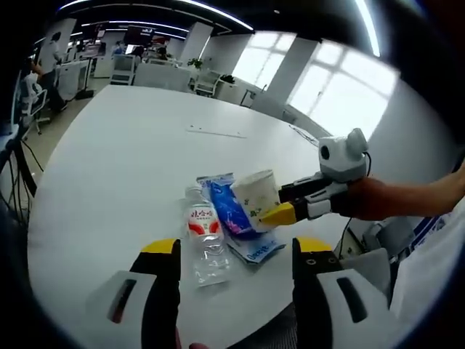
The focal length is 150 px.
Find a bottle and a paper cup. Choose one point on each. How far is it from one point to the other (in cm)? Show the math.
Bottle: pixel (211, 263), depth ≈ 19.4 cm
Paper cup: pixel (256, 192), depth ≈ 20.0 cm
Offset across the image ≈ 12.3 cm
Depth offset = 20.0 - 19.4 = 0.6 cm
Distance = √(offset across the image² + depth offset²) = √(12.3² + 0.6²) = 12.3 cm
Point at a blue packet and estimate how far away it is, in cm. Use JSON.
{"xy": [231, 214], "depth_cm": 27.9}
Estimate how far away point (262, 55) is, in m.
3.044
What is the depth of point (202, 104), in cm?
83.5
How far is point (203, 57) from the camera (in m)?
4.358
